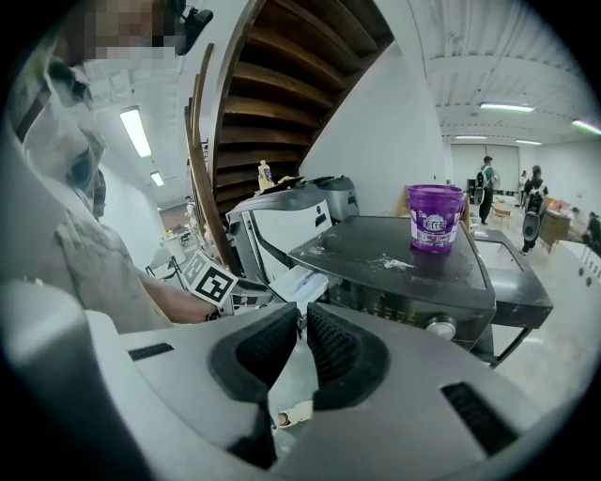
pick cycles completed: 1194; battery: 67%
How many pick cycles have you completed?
I have completed 1194 pick cycles.
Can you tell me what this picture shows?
It shows a bright indoor space seen past my gripper, with a purple bucket on a dark appliance-like box, a wooden staircase behind it and a few people around.
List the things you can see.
I can see a purple bucket, a dark box with a knob, a pale machine-like case, a wooden staircase, a black-and-white marker, ceiling lights and several people.
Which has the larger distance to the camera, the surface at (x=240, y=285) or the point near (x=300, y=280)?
point near (x=300, y=280)
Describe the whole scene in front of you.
My gripper's dark fingers are in the foreground, facing a dark box with a silver knob and a purple bucket on top. A person in light clothing is close by on the left, and a curved wooden staircase rises behind the equipment. On the right, the white room opens out to more people under bright ceiling lights.
